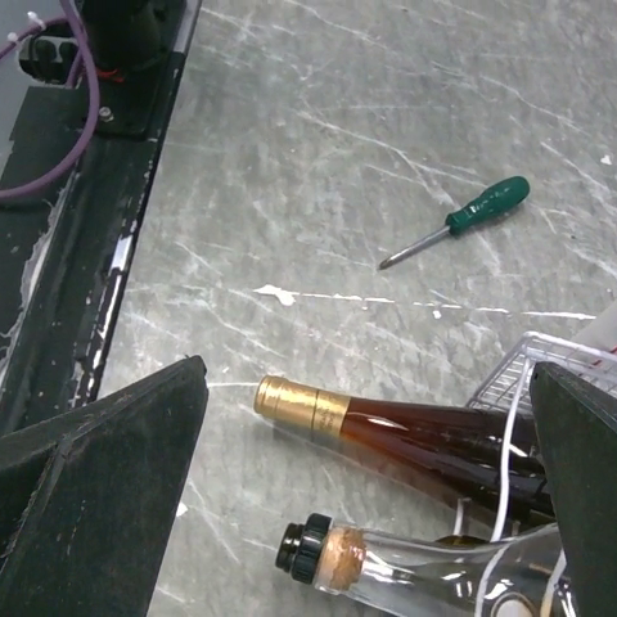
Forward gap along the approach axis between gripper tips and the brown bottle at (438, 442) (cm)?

about 8.5cm

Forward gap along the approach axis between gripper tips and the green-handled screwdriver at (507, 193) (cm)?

about 32.1cm

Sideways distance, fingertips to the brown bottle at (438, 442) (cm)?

3.9cm to the right

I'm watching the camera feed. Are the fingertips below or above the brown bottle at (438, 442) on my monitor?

above

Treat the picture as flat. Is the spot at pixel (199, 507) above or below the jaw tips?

below

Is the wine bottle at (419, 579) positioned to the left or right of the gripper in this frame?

right

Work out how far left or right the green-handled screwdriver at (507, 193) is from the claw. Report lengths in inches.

4.5in to the right

